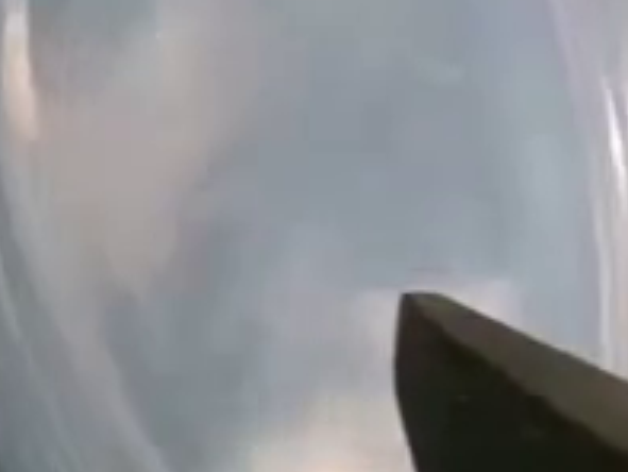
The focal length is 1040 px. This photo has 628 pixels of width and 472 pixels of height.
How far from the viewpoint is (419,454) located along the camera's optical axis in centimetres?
10.6

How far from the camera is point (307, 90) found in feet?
0.585

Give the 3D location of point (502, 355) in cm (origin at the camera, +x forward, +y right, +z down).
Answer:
(9.6, 1.5, 1.0)

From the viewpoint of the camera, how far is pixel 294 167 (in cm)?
17.5

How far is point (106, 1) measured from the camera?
147mm

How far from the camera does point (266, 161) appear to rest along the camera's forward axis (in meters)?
0.170

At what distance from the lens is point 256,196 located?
168 millimetres

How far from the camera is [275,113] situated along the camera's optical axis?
0.566ft

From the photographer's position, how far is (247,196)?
0.166 metres

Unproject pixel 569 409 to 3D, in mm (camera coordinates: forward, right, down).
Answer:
(84, 18, 13)

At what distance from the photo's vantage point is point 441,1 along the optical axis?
20.7 cm
